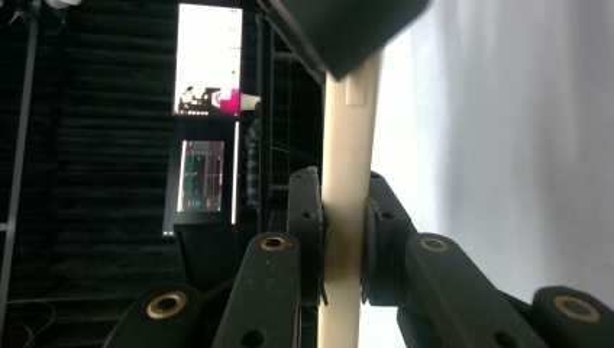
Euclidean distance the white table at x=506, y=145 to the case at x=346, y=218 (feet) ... 0.4
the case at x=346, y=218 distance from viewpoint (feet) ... 0.3
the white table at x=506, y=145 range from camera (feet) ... 0.5
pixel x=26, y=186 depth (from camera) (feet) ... 5.8
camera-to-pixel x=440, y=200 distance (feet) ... 0.7
